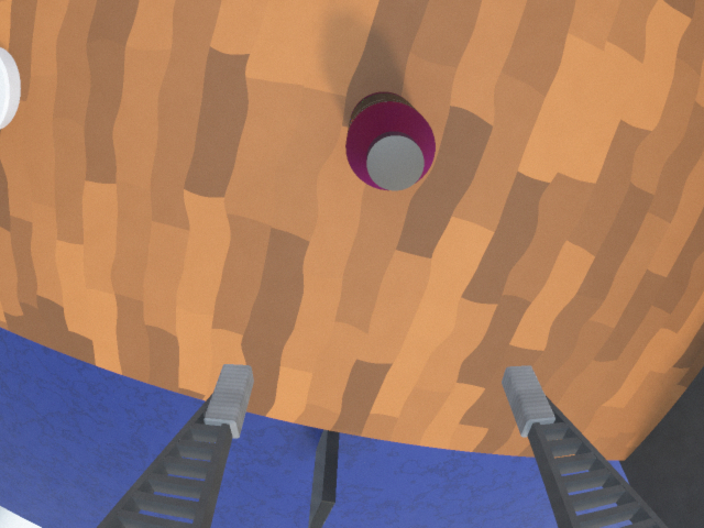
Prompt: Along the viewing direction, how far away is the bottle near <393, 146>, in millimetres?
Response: 209 millimetres.

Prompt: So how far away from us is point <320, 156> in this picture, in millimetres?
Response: 337 millimetres.

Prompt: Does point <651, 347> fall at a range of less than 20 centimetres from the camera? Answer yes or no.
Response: No.

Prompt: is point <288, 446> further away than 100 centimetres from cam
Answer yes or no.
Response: Yes.

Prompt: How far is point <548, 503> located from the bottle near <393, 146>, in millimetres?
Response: 2768 millimetres.

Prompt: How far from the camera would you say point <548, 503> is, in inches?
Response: 84.5 inches.

